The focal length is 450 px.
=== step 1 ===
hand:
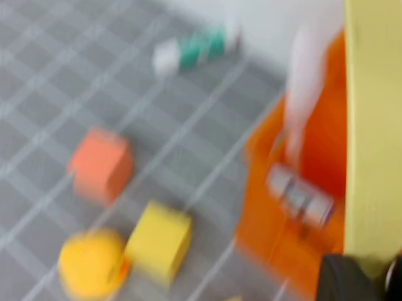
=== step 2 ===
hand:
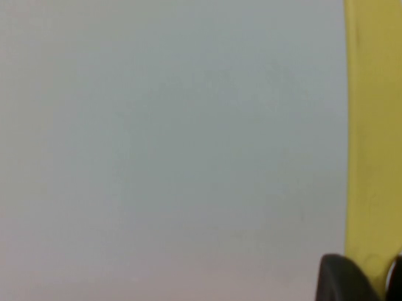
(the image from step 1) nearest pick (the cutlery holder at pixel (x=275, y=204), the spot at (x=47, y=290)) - the cutlery holder at pixel (x=275, y=204)
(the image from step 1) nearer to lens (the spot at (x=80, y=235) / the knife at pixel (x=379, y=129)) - the knife at pixel (x=379, y=129)
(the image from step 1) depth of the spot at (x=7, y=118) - 41.2 centimeters
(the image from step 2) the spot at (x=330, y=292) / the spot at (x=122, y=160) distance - 23.4 centimeters
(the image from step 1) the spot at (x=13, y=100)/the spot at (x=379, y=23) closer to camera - the spot at (x=379, y=23)
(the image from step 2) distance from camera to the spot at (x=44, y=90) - 32.4 centimeters
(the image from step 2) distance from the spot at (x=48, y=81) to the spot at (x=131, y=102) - 6.8 centimeters
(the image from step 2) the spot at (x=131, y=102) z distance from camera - 30.0 centimeters
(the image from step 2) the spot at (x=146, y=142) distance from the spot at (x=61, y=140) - 7.1 centimeters
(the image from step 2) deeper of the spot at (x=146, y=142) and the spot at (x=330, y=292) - the spot at (x=146, y=142)
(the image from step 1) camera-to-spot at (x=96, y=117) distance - 41.1 centimeters
